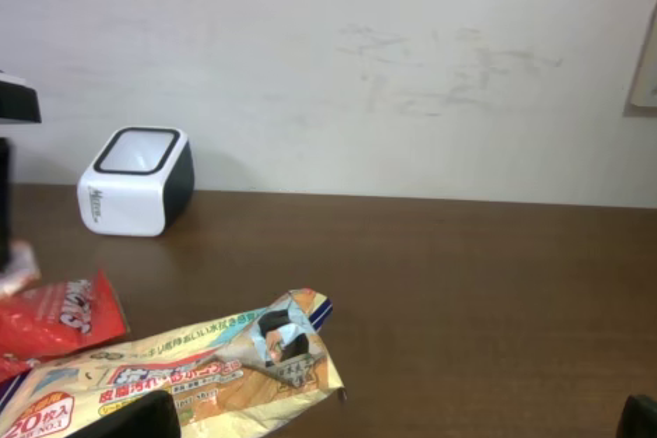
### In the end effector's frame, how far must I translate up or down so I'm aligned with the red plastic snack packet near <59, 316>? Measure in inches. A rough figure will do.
It's 4 inches down in the gripper's frame.

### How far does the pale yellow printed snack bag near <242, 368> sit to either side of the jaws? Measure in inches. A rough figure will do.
Close to 4 inches to the left.

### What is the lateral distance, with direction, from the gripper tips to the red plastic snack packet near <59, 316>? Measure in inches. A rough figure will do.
Close to 9 inches to the left.

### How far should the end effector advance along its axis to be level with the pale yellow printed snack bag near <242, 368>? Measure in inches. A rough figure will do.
Roughly 5 inches.

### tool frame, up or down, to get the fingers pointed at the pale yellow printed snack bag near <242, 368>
Move down.

